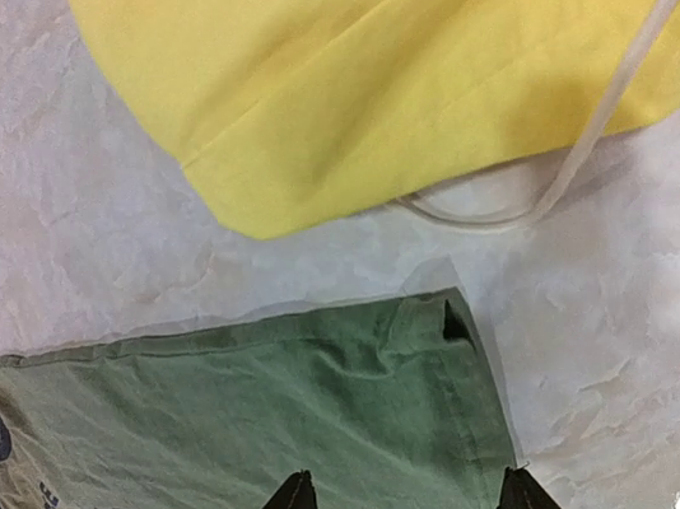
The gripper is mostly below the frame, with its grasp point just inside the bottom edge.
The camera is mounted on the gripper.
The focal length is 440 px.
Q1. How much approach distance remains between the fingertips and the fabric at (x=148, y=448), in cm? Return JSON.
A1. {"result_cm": 10.2}

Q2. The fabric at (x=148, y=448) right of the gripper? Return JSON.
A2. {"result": false}

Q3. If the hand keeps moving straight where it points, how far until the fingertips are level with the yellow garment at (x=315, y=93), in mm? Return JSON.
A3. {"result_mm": 38}

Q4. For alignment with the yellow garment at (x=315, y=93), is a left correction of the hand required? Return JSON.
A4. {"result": true}

